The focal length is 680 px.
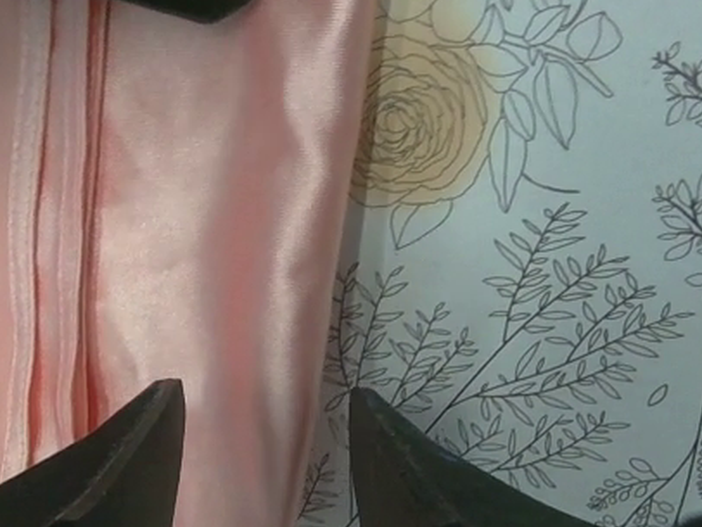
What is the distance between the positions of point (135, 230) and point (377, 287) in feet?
0.205

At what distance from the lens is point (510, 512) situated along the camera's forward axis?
0.264ft

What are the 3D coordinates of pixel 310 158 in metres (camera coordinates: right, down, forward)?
(-0.009, -0.023, 0.152)

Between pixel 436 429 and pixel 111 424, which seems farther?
pixel 436 429

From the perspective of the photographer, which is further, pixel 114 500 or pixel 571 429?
pixel 571 429

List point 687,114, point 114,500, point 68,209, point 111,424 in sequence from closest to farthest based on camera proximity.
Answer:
point 114,500, point 111,424, point 687,114, point 68,209

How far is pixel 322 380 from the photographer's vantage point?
0.169 m

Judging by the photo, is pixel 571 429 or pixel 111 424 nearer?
pixel 111 424

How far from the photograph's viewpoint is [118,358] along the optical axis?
0.572 feet

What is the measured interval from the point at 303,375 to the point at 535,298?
5.6 centimetres

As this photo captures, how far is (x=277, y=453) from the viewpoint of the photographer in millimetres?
166

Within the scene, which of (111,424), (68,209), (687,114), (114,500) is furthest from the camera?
(68,209)

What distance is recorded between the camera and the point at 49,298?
17.1cm

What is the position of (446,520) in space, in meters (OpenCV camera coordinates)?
(0.011, 0.029, 0.076)

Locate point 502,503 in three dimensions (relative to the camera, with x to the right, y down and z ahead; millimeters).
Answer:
(18, 29, 84)

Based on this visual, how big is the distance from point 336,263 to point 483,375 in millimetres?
43

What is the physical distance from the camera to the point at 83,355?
173 mm

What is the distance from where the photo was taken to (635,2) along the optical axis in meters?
0.143

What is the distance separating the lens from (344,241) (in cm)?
16.2

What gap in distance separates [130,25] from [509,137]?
91 mm

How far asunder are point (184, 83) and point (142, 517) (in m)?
0.103

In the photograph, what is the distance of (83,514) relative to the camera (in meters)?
0.072

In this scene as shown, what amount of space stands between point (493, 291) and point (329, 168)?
0.152ft
